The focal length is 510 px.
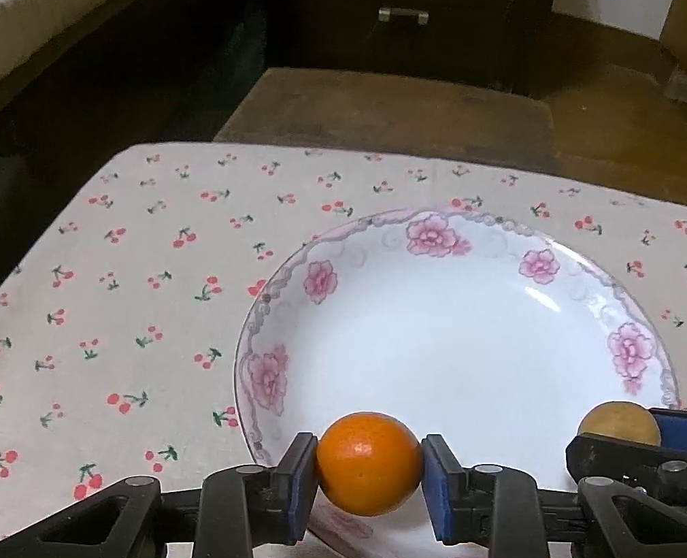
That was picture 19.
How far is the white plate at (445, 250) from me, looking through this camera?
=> 25.7 centimetres
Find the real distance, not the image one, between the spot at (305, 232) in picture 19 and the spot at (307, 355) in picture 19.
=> 9.9 centimetres
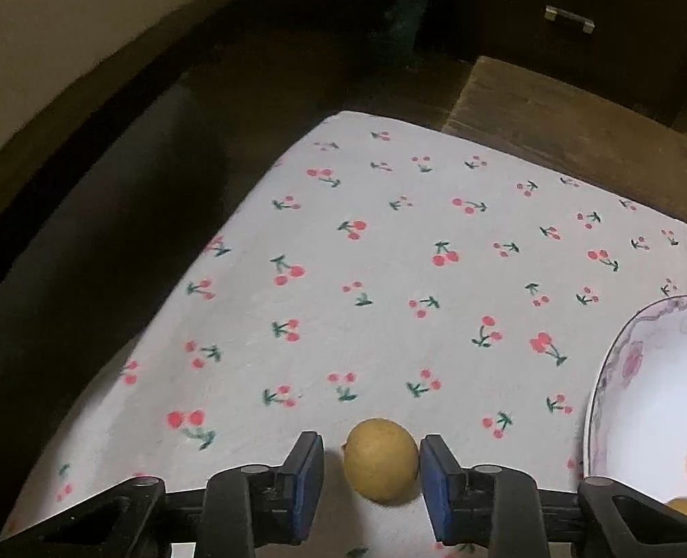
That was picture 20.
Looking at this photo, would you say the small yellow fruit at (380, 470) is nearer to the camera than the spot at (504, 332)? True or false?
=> true
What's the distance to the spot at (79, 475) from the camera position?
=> 15.2 centimetres
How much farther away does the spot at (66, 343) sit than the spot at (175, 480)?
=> 3.0 centimetres
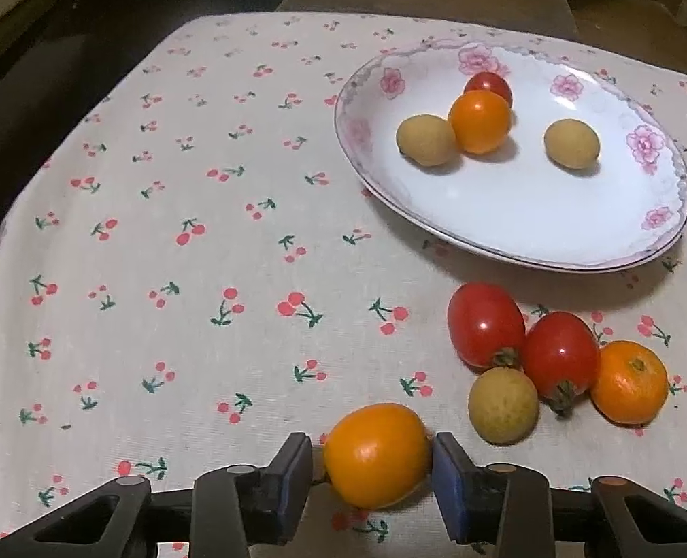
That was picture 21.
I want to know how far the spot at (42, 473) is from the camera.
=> 16.1 centimetres
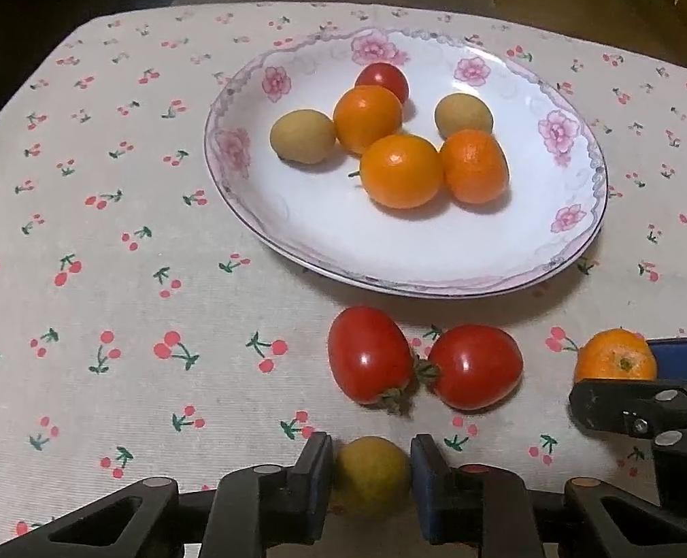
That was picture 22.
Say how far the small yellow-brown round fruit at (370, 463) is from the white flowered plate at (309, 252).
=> 8.2 centimetres
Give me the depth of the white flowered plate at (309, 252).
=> 18.9 centimetres
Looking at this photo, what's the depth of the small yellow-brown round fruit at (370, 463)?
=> 14.1 centimetres
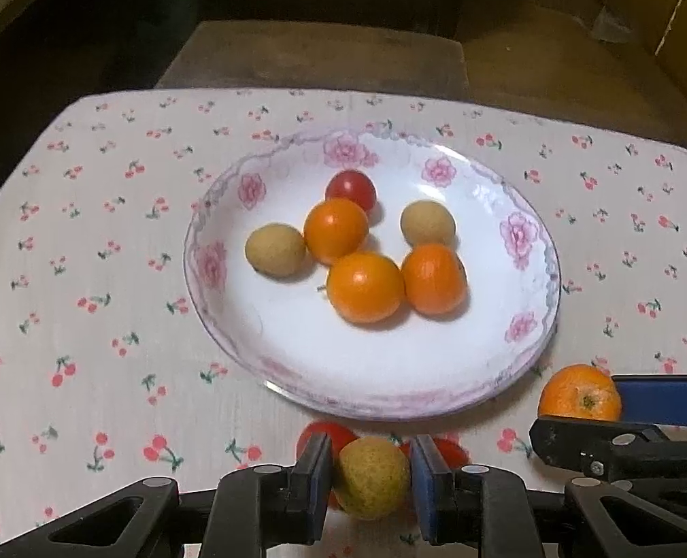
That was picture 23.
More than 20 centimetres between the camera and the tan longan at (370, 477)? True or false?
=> false
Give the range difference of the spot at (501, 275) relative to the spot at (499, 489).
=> 17.0 centimetres
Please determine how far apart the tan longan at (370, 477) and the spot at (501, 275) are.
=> 15.8 centimetres
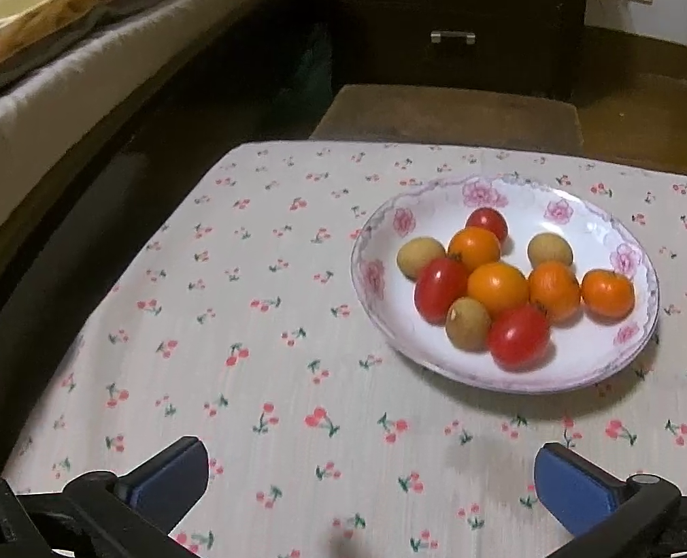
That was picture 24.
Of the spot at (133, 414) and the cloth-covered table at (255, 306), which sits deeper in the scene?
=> the cloth-covered table at (255, 306)
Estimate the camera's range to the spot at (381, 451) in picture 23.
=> 14.4 centimetres
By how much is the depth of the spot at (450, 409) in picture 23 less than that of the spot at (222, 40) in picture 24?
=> 39.7 centimetres
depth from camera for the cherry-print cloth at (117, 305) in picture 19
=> 25.2 centimetres
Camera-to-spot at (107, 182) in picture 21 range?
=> 25.5 centimetres
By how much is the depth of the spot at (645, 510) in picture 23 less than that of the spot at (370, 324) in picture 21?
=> 13.2 centimetres
